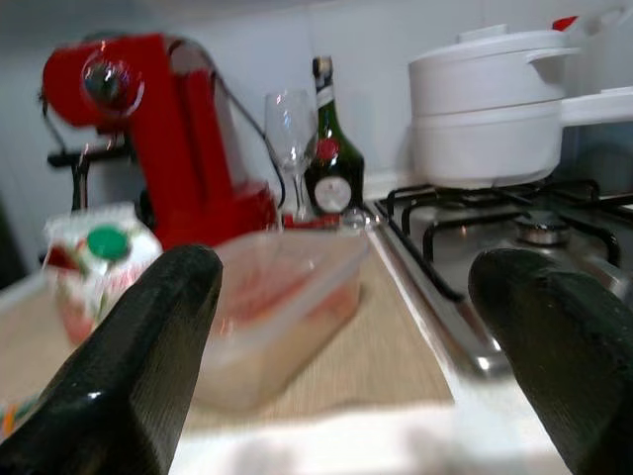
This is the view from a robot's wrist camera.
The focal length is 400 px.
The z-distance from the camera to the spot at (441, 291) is 13 inches.
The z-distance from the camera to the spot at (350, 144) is 24 inches.
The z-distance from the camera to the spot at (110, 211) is 13 inches.
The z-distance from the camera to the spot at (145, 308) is 3 inches.
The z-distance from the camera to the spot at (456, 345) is 10 inches.
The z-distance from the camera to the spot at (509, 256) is 4 inches.
